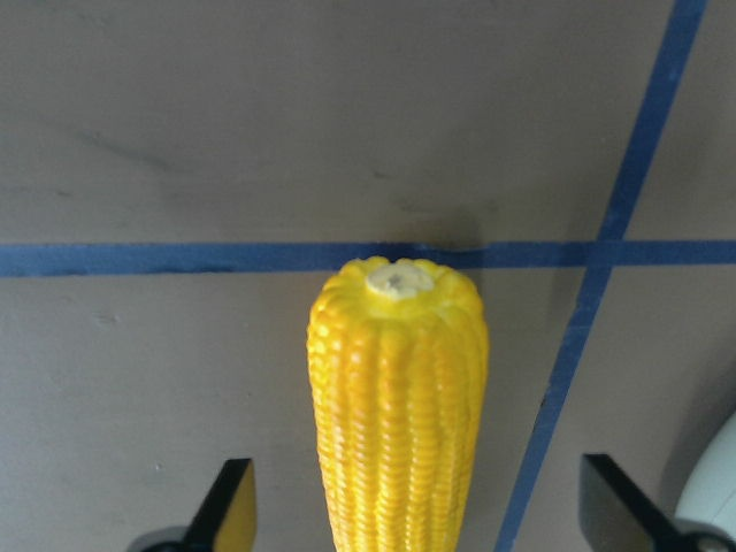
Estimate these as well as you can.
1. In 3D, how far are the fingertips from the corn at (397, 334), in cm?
roughly 5.4 centimetres
